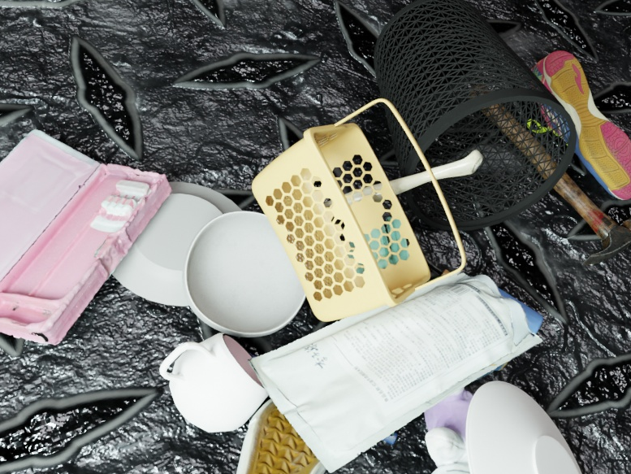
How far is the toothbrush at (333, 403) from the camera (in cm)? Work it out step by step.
Edges: (258, 378), (415, 378)
Physical size parallel to the image plane ≈ 16.5 cm
Apparent size = 415 - 258 = 157 px
Focal length ≈ 750 px
Distance = focal length × physical size / apparent size = 750 × 16.5 / 157 = 78.8 cm
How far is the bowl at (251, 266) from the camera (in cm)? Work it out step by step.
Edges: (244, 211), (244, 337)
Physical size parallel to the image plane ≈ 13.6 cm
Apparent size = 337 - 211 = 126 px
Distance = focal length × physical size / apparent size = 750 × 13.6 / 126 = 81.0 cm
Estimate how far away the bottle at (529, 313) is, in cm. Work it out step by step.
Edges: (442, 273), (542, 324)
Physical size parallel to the image plane ≈ 13.5 cm
Apparent size = √((542 - 442)² + (324 - 273)²) = 112 px
Distance = focal length × physical size / apparent size = 750 × 13.5 / 112 = 90.4 cm
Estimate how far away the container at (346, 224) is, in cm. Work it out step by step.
Edges: (315, 127), (404, 301)
Physical size parallel to the image plane ≈ 19.6 cm
Apparent size = √((404 - 315)² + (301 - 127)²) = 195 px
Distance = focal length × physical size / apparent size = 750 × 19.6 / 195 = 75.4 cm
